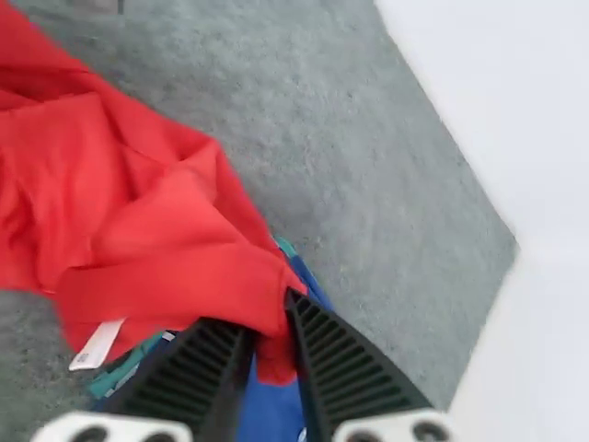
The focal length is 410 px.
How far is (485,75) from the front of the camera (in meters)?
0.41

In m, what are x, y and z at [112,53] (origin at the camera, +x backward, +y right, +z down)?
(-0.270, -0.124, -0.109)

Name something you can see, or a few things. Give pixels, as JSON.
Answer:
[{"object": "blue garment", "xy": [271, 410]}]

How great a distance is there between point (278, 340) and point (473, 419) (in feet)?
1.56

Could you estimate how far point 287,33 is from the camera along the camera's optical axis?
0.35 m

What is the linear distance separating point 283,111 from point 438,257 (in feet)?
0.87

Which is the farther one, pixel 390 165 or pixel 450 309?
pixel 450 309

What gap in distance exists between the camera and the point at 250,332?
0.12 meters

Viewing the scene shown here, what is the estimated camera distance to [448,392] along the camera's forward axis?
51.8 cm

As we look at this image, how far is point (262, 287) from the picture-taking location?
122 millimetres

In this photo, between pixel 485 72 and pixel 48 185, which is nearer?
pixel 48 185

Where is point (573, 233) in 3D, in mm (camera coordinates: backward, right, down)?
(-529, 343, 15)

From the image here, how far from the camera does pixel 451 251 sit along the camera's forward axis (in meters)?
0.51

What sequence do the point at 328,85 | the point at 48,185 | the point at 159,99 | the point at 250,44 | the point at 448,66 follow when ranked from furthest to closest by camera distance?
the point at 448,66 > the point at 328,85 > the point at 250,44 > the point at 159,99 > the point at 48,185

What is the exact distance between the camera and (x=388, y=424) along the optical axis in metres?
0.07

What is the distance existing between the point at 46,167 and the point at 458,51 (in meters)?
0.37

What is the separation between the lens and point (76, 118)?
21.7 cm

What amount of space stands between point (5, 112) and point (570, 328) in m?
0.58
